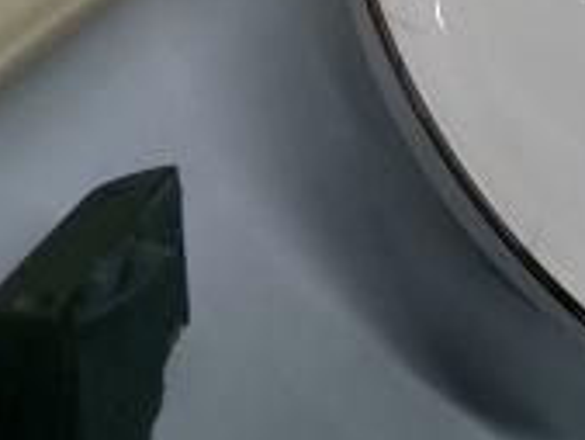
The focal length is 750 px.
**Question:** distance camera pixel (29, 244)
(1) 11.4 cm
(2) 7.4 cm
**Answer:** 1

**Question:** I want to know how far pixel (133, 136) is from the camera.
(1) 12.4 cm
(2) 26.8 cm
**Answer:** 1

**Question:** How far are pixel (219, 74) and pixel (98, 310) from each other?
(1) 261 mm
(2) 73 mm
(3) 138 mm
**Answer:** 2

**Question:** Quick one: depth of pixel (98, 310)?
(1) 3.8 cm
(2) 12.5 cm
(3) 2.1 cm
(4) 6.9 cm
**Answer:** 4

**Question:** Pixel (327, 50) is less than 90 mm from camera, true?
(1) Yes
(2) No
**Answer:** 2

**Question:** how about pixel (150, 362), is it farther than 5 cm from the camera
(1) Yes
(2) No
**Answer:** 1

